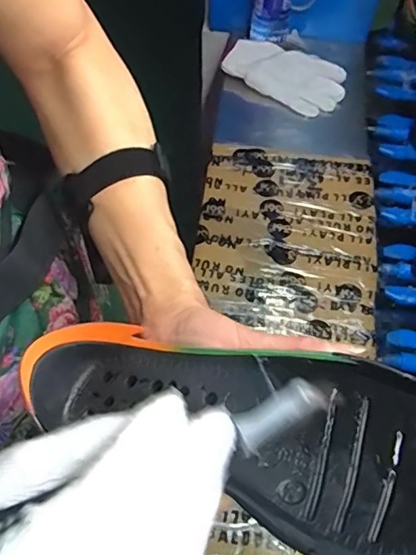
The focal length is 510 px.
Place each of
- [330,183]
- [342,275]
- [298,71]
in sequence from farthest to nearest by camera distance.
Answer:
[298,71] > [330,183] > [342,275]

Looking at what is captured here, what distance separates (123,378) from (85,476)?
121 millimetres

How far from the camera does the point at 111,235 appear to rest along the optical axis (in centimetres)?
34.1

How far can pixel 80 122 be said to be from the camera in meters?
0.354

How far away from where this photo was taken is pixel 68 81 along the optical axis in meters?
0.352

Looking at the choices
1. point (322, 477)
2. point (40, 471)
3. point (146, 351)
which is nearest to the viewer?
point (40, 471)

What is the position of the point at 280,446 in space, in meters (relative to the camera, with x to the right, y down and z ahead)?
(0.036, 0.084, 0.243)

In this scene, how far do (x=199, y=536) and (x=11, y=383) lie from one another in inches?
7.68

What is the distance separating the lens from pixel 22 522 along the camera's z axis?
0.156m

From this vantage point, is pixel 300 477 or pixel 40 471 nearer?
pixel 40 471

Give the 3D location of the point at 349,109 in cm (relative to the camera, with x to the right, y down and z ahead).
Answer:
(23.3, -27.1, 86.6)

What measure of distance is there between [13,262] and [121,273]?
7.1cm

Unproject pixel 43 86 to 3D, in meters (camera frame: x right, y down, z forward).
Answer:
(-0.114, -0.131, 0.368)

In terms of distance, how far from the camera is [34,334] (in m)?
0.356

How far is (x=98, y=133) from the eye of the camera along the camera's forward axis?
34.9 cm

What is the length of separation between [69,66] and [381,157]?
621mm

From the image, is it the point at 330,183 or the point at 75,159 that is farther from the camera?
the point at 330,183

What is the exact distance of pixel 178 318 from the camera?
30.4 cm

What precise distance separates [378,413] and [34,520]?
160 millimetres

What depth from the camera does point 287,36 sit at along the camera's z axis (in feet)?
3.016

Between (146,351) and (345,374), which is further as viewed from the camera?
(146,351)

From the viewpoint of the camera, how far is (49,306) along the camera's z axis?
1.232ft

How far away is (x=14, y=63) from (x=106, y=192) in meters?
0.111
